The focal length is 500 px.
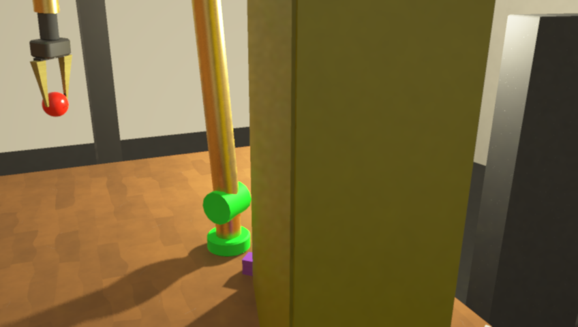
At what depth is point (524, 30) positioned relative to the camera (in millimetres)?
1535

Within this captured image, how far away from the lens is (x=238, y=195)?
3.664 feet

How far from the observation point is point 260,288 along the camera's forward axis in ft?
2.736

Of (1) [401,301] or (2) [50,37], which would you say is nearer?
(1) [401,301]

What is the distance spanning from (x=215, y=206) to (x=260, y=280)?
313 mm

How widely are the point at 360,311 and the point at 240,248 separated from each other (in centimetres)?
66.8

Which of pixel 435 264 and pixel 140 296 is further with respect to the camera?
pixel 140 296

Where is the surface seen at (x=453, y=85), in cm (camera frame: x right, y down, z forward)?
(14.0, -6.6, 42.5)

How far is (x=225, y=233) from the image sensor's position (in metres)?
1.129

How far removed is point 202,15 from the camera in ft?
3.232

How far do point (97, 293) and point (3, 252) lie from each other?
31.6 cm

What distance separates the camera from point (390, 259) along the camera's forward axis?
47.4 centimetres

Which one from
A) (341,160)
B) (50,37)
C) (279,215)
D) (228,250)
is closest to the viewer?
(341,160)

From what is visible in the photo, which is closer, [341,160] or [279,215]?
[341,160]

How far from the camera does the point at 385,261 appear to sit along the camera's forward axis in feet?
1.555

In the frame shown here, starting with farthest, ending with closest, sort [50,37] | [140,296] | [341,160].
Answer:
[50,37]
[140,296]
[341,160]

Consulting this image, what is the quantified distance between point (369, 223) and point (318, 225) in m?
0.048

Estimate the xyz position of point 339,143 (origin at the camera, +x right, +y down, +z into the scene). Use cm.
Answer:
(4.3, -1.7, 42.7)

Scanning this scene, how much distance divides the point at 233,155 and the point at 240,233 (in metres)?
0.190

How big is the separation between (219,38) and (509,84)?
3.435ft

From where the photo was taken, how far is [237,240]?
1.127 m

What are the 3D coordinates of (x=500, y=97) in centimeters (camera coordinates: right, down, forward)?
(70.0, -22.0, 165.5)

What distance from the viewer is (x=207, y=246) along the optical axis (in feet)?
3.797
